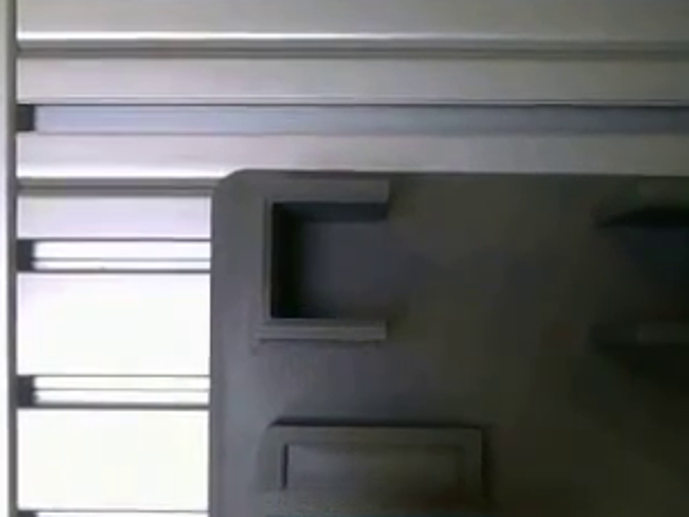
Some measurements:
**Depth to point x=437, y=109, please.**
26.3 centimetres

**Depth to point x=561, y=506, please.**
24.7 centimetres

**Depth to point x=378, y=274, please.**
25.2 centimetres

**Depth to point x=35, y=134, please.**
26.1 centimetres

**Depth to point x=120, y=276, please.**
25.8 centimetres

